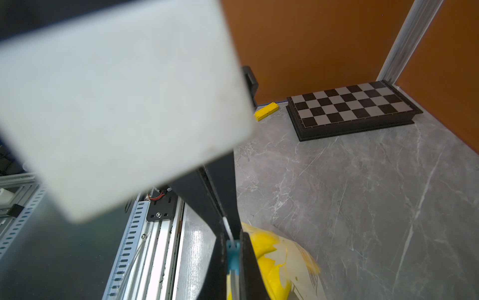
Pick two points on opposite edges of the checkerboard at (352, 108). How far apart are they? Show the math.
Real size: about 31.7 cm
Edges: (295, 118), (408, 100)
Size in pixels = sqrt((408 - 295)^2 + (118 - 100)^2) = 114 px
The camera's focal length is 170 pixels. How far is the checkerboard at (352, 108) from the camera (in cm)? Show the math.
Depth = focal length * real size / size in pixels = 170 * 31.7 / 114 = 47.3 cm
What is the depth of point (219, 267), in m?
0.069
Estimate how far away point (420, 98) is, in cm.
52.4
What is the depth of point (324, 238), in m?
0.340
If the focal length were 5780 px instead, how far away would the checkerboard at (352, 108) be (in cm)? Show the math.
Depth = focal length * real size / size in pixels = 5780 * 31.7 / 114 = 1607.2 cm
